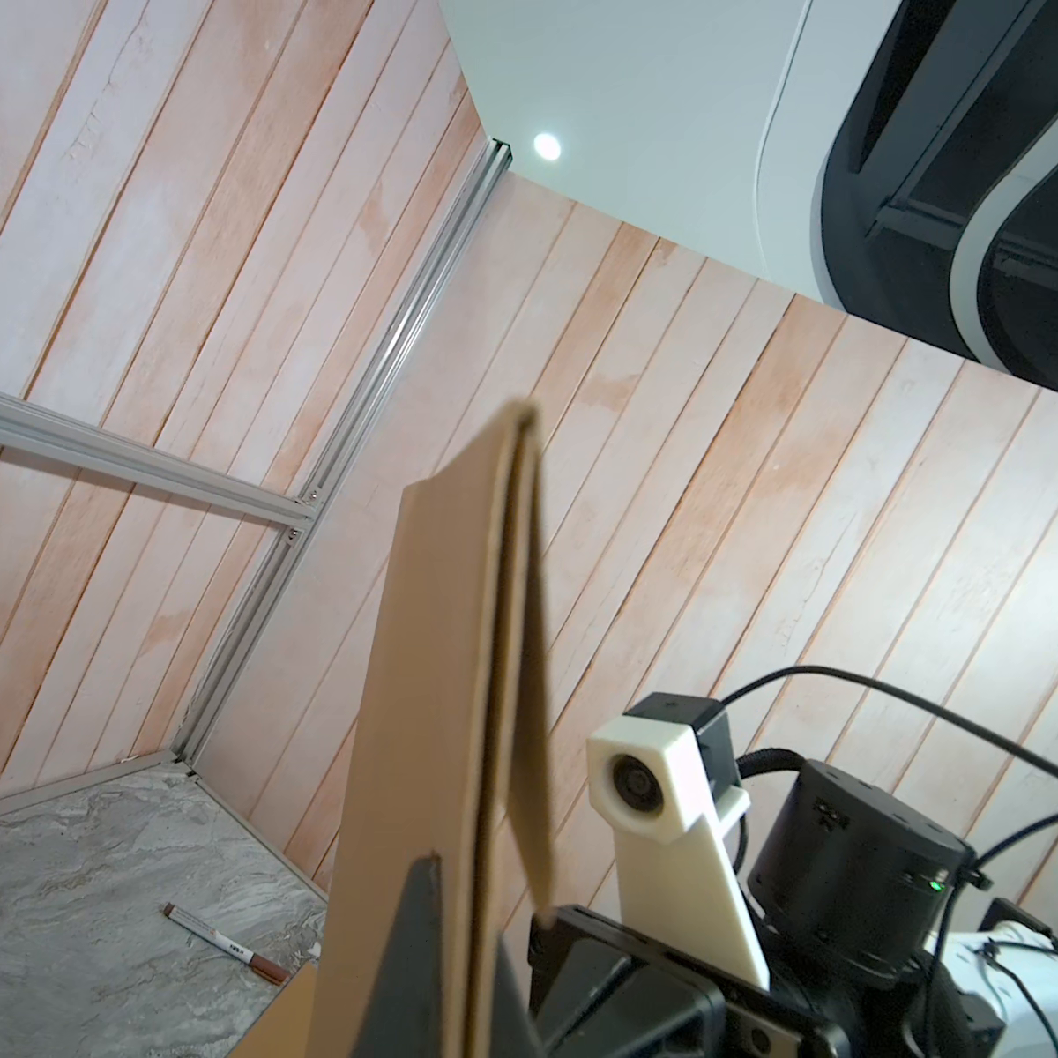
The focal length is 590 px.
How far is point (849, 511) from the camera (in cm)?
71.2
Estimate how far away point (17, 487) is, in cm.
50.9
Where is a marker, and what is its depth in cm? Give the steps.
Location: (179, 916)
Opposite edges: (162, 908), (286, 980)
Apparent span = sqrt((286 - 162)**2 + (980 - 908)**2) = 143 px
Actual span ~ 14.1 cm
Depth = focal length * actual span / apparent span = 590 * 14.1 / 143 = 58.2 cm
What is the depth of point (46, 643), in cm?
60.2
